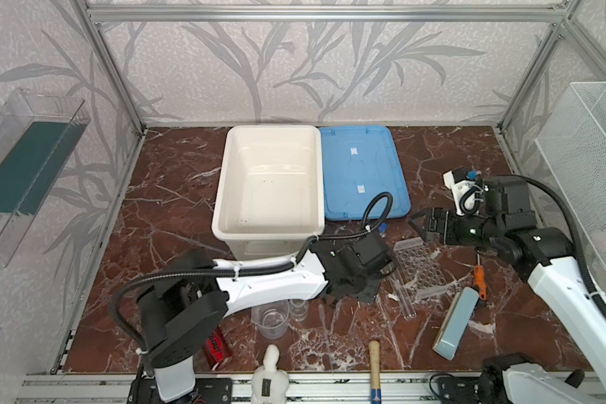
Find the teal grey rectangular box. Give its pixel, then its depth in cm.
(463, 308), 81.5 cm
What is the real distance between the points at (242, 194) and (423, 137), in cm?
59.0
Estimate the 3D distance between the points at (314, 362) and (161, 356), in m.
0.44
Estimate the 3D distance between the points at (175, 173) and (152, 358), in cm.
72.6
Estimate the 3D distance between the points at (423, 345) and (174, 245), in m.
0.63
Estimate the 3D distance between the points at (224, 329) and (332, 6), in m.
0.81
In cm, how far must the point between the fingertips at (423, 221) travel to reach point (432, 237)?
9.2
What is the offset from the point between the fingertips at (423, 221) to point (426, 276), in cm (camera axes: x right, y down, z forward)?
3.3, 14.1, 8.7
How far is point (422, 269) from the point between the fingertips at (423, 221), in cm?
17.2
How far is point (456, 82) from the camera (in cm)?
116.9
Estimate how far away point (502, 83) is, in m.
1.17
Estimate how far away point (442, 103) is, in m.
1.23
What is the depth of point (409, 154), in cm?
117.5
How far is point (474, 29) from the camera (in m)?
1.03
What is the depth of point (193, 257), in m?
0.48
